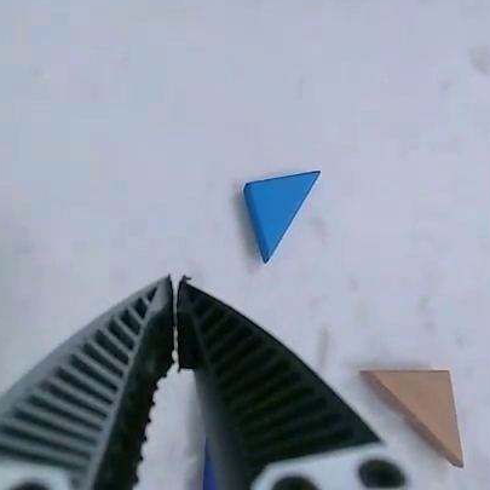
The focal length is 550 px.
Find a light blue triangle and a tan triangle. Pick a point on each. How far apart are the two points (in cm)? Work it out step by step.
Light blue triangle: at (278, 211), depth ≈ 21.9 cm
Tan triangle: at (422, 407), depth ≈ 20.0 cm
Offset in the image plane ≈ 8.7 cm
Depth offset = 21.9 - 20.0 = 1.9 cm
Distance = √(offset in the image plane² + depth offset²) = √(8.7² + 1.9²) = 8.9 cm
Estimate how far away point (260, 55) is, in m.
0.26
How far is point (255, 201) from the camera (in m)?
0.22
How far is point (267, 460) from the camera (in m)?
0.08
